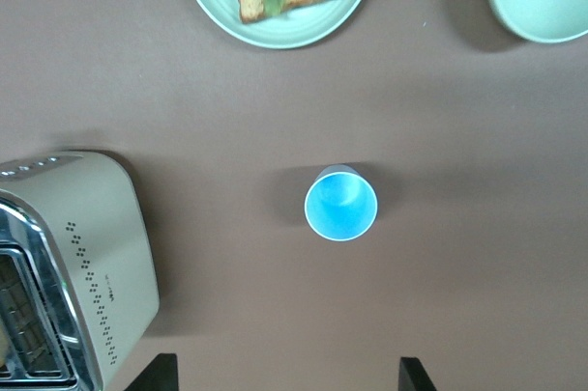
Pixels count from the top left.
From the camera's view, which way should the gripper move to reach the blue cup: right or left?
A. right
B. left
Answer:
A.
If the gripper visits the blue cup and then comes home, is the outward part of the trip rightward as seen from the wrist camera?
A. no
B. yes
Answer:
B.
